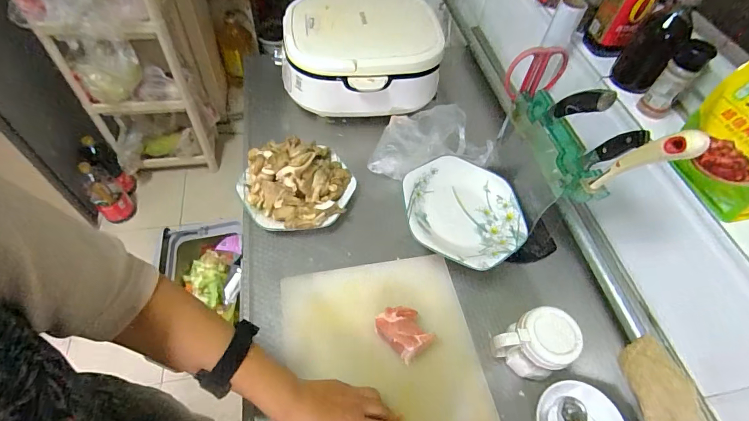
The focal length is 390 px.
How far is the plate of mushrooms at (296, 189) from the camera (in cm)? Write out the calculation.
Opposite edges: (237, 184), (356, 184)
True size: about 21.3 cm
Size in pixels = 356 - 237 = 119 px
Depth = focal length * true size / size in pixels = 390 * 21.3 / 119 = 69.8 cm
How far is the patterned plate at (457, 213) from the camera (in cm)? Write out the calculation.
Opposite edges: (405, 213), (523, 213)
True size: about 19.2 cm
Size in pixels = 523 - 405 = 118 px
Depth = focal length * true size / size in pixels = 390 * 19.2 / 118 = 63.5 cm
